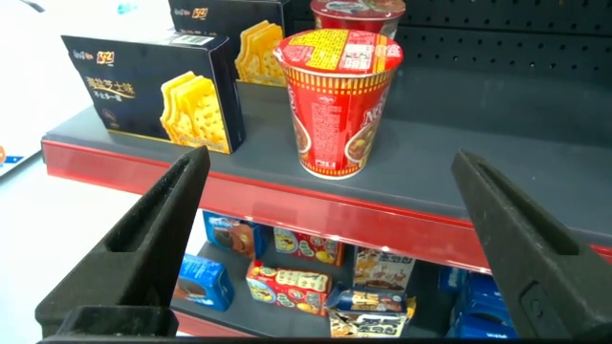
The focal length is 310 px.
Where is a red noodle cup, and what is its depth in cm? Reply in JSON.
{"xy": [337, 100], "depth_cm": 20.9}
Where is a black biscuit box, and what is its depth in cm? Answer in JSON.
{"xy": [157, 91], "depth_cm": 27.2}
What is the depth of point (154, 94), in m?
0.274
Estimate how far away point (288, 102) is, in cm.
36.4
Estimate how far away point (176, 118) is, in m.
0.284
